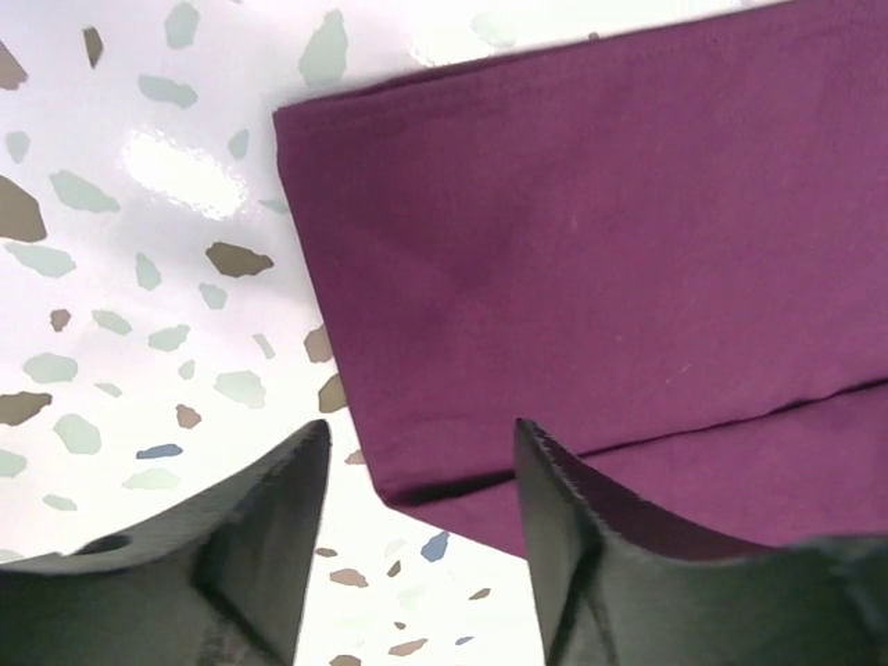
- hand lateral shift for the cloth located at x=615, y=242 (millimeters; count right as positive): 65
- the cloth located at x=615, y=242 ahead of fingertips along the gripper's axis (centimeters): 6.8
